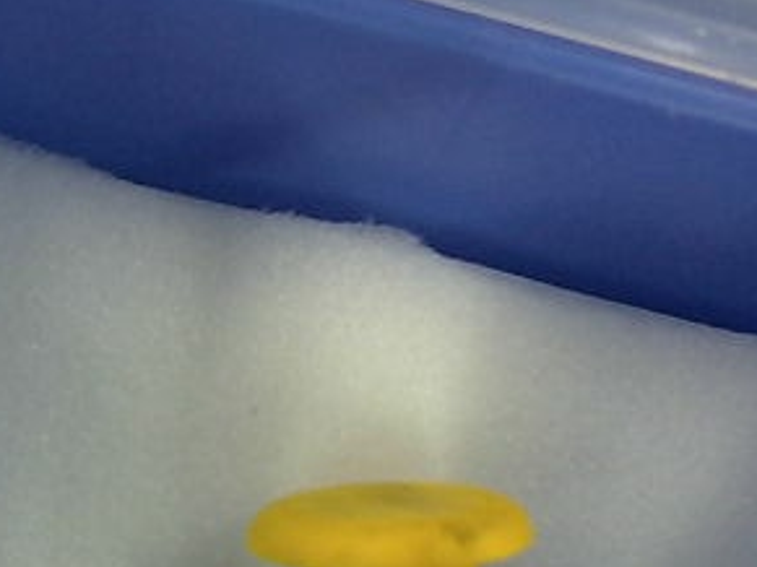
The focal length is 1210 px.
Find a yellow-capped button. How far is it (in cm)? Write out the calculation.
Position in the image: (368, 544)
Edges: (251, 547), (526, 547)
Size in the image = 526 − 251 = 275 px
Real size ≈ 4.0 cm
Distance = focal length × real size ÷ size in the image = 1210 × 4.0 ÷ 275 = 17.6 cm
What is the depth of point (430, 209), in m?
0.181
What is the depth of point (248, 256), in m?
0.184
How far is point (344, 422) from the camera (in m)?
0.189
